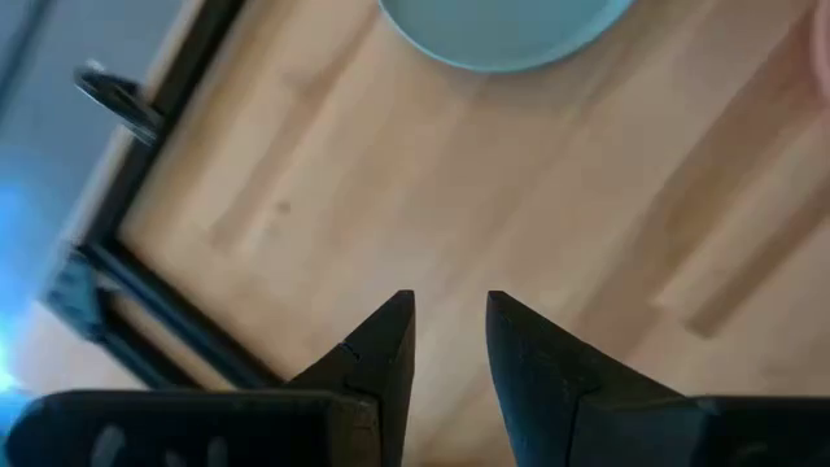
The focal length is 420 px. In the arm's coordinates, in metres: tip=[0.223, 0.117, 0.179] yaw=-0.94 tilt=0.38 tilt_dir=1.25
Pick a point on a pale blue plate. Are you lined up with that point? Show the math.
Pale blue plate: pixel (494, 36)
Spot straight below the gripper: (495, 252)
Error right in the picture: about 0.001 m
Error up in the picture: about 0.147 m
Picture right, in the arm's axes = (cos(yaw), sin(yaw)) = (cos(-0.94), sin(-0.94)) = (0.590, -0.808)
Picture up, in the arm's axes = (-sin(yaw), cos(yaw)) = (0.808, 0.590)
Move = error right * picture right + error up * picture up = 0.001 * (0.590, -0.808) + 0.147 * (0.808, 0.590) = (0.119, 0.086) m
New position = tip + move = (0.223, 0.117) + (0.119, 0.086) = (0.342, 0.203) m
Length of the move = sqrt(0.119^2 + 0.086^2) = 0.147 m
Lined up (within 0.02 m)? 0.147 >= 0.02, so no
